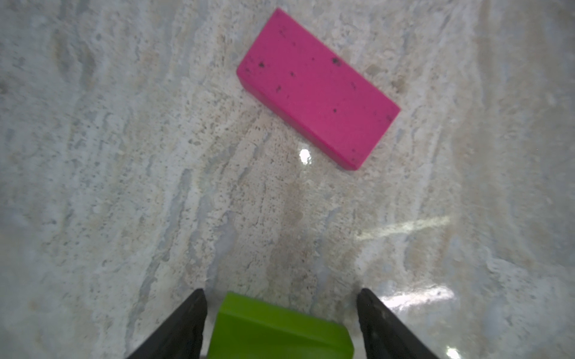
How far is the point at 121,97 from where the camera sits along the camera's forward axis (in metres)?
0.093

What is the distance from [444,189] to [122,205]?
0.153m

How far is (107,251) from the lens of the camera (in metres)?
0.098

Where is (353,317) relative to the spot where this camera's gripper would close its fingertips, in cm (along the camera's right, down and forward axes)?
(3.4, 1.1, 0.2)

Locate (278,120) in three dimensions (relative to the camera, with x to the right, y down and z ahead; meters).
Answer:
(-0.002, -0.027, 0.093)

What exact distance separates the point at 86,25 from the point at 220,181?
0.090m

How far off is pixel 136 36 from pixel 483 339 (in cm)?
21.2

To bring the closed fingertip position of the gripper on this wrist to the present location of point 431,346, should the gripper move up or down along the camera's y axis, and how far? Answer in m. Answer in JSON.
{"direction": "down", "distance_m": 0.024}

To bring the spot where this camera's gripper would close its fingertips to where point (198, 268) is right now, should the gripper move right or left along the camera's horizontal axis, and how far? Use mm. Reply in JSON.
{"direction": "left", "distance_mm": 41}

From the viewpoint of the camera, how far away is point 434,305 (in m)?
0.097

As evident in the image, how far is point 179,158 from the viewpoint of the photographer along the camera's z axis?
0.095 m

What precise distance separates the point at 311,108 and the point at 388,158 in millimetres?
44

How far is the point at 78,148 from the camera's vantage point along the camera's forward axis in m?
0.095

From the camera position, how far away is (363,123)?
7.8 cm

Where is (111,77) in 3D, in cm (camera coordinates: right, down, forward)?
(-7.9, -4.6, 9.3)

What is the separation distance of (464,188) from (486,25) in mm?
68

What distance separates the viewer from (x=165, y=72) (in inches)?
3.63

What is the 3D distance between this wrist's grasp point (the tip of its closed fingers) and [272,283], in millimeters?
7

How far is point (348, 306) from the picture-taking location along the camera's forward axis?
0.097 metres

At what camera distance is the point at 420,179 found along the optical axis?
94 millimetres

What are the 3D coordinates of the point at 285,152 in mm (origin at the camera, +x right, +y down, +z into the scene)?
(1, -13, 94)

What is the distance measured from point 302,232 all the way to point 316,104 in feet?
0.176
